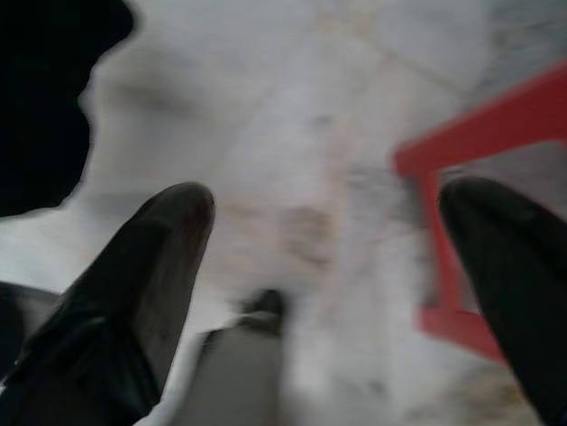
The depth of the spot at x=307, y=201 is 24.8in.
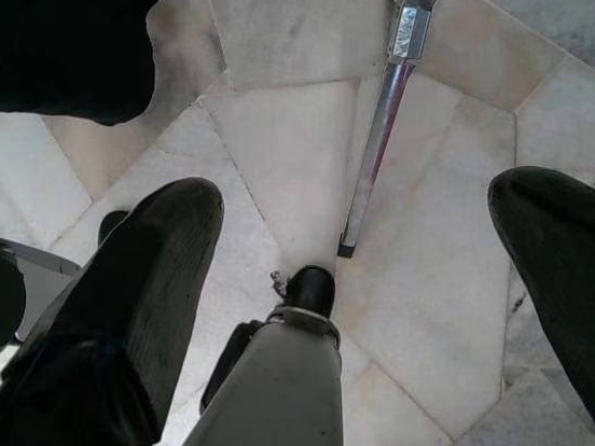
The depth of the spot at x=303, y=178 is 24.7in.
